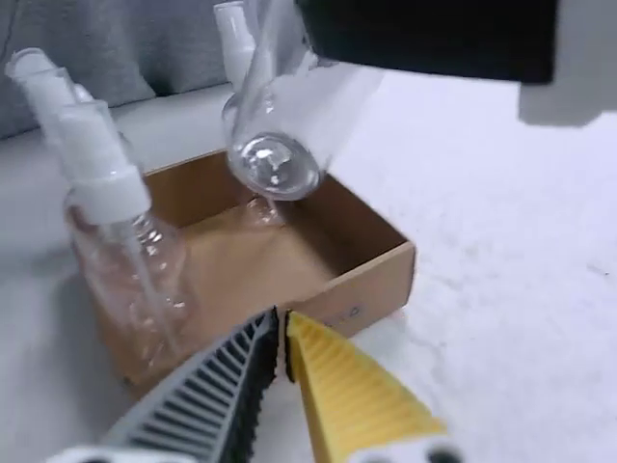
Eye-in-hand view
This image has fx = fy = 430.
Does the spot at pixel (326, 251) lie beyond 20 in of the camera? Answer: No
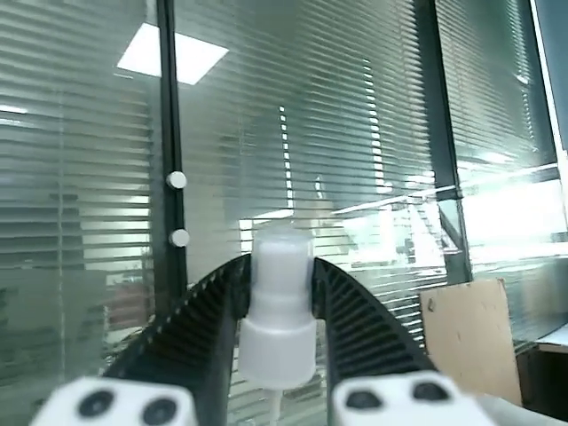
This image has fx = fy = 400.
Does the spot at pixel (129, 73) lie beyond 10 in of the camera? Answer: Yes
